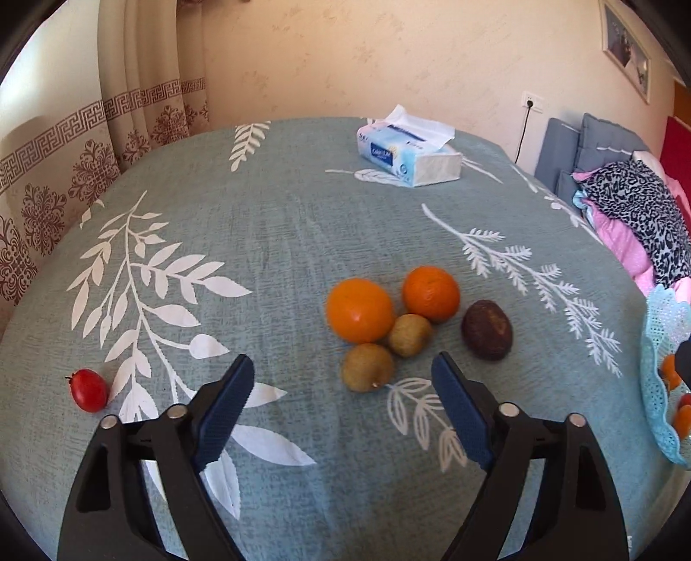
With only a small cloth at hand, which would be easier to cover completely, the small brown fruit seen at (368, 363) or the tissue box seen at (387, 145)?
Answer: The small brown fruit
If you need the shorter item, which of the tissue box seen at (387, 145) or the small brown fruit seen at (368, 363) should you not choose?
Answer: The tissue box
